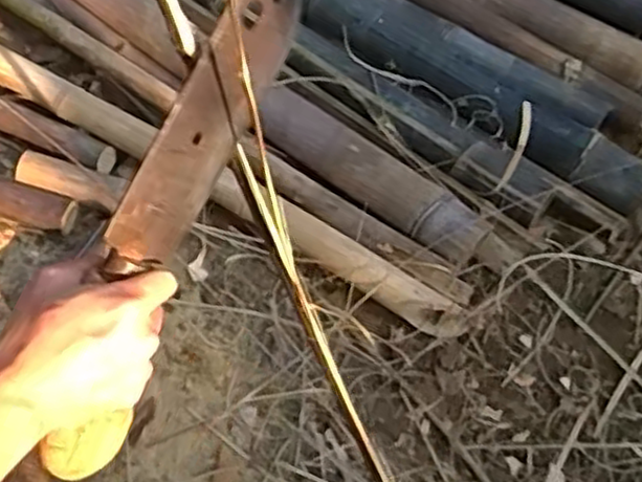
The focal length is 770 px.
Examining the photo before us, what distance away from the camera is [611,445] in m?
1.182

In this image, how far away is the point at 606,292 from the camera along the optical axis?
1318 mm

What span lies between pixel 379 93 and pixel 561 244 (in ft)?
1.344

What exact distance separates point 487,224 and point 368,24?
45.2 cm

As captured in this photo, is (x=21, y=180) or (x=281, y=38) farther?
(x=21, y=180)

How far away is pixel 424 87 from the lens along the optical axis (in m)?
1.412

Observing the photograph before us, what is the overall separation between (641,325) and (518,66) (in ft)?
1.634

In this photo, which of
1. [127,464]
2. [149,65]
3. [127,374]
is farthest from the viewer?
[149,65]

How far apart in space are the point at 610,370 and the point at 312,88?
26.94 inches

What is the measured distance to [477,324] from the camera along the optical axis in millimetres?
1265

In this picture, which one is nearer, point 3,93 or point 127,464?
point 127,464

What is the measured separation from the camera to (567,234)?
4.481ft

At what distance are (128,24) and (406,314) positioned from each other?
78.5 centimetres

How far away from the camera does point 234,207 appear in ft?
4.296

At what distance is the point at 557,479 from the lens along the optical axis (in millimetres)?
1160

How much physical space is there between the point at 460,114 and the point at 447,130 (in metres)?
0.051

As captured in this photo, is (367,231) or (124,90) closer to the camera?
(367,231)

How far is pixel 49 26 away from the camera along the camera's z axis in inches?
56.58

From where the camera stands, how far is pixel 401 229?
1.284 meters

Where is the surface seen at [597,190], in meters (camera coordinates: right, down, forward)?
(0.462, -0.088, 1.338)

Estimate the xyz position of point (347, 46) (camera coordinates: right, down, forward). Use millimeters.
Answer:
(49, -367, 1435)

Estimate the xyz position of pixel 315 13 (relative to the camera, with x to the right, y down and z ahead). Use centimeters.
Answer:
(-1.0, -44.6, 147.9)

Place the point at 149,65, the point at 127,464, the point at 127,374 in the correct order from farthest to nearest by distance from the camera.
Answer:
the point at 149,65 → the point at 127,464 → the point at 127,374
